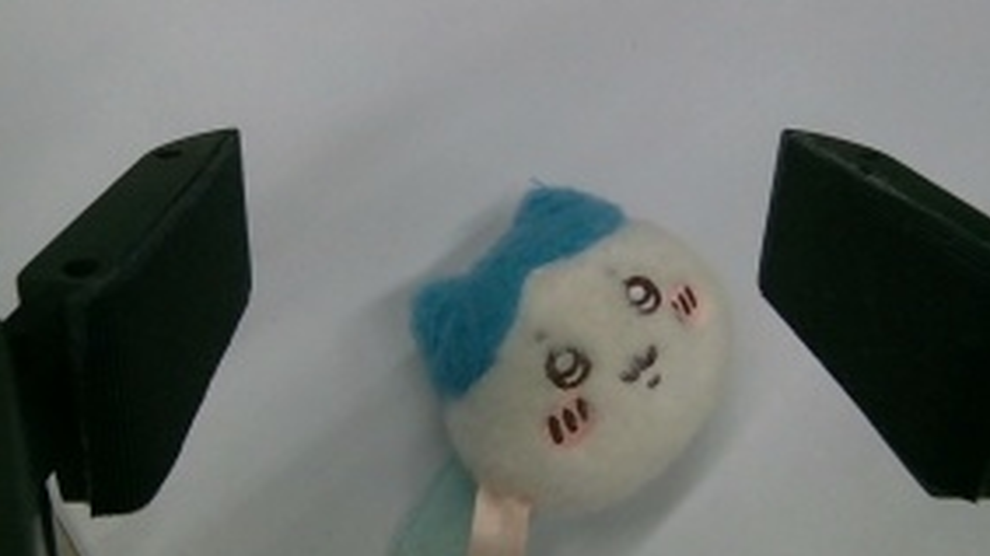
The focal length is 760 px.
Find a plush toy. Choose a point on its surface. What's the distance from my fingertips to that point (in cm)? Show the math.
Where the fingertips would meet: pixel (523, 222), depth ≈ 11.4 cm
Plush toy: pixel (568, 337), depth ≈ 13.9 cm
Forward = object depth - fingertip depth = 13.9 - 11.4 = 2.5 cm
Right of the fingertips ≈ 1.0 cm
Down from the fingertips ≈ 2.3 cm
Total distance = √(forward² + right² + down²) = √(2.5² + 1.0² + 2.3²) = 3.5 cm
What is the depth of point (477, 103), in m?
0.202
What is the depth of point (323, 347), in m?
0.167
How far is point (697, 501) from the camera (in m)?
0.160
